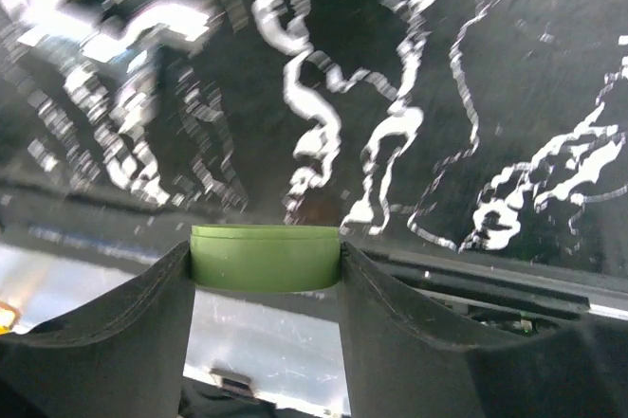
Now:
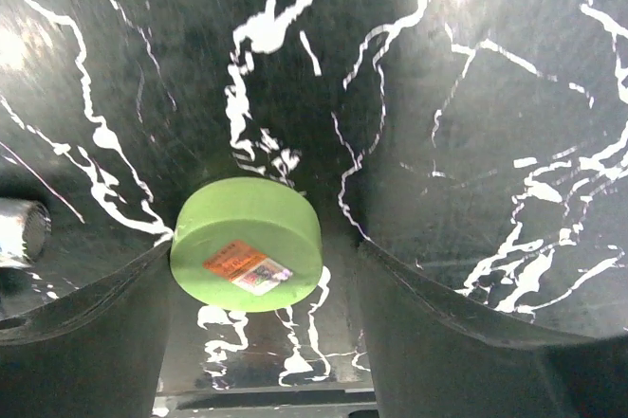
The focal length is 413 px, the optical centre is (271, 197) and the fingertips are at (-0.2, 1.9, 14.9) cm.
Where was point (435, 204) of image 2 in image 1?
[534, 68]
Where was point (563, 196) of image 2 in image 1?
out of view
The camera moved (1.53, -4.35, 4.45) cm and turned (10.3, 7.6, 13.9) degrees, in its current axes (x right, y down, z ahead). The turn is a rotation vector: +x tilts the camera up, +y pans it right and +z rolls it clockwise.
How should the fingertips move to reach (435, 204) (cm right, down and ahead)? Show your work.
Match in image 1: (534, 68)
Lens distortion: small
Corrected for the turn = (534, 68) rotated by (-10.3, -7.6, -13.9) degrees = (428, 105)
Parallax in y = 105 - 204 = -99 px
Pixels from centre = 105 - 197 = -92 px
Depth = (focal length × move down - pixels from centre × move ahead) / parallax = (413 × (-4.35) - (-92) × 4.45) / (-99) = (-1796.55 - (-409.4)) / (-99) = -1387.15 / (-99) = 14.0 cm
Right of the camera = (x - centre x) × depth / focal length = (435 - 271) × 14.0 / 413 = 5.6 cm
Down from the camera = (y - centre y) × depth / focal length = (204 - 197) × 14.0 / 413 = 0.2 cm
Offset = (right, down, depth) - fingertips = (5.6, 0.2, 14.0) - (-0.2, 1.9, 14.9) = (5.8, -1.7, -0.9) cm
Between the fingers? no
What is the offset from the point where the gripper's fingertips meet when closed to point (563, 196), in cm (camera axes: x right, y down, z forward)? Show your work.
Match in image 1: out of view, so can't triangulate
Depth ≈ 13.3 cm
Right of the camera ≈ 9.6 cm
Down from the camera ≈ 0.0 cm
Offset = (right, down, depth) - fingertips = (9.6, 0.0, 13.3) - (-0.2, 1.9, 14.9) = (9.8, -1.9, -1.6) cm
Between the fingers? no
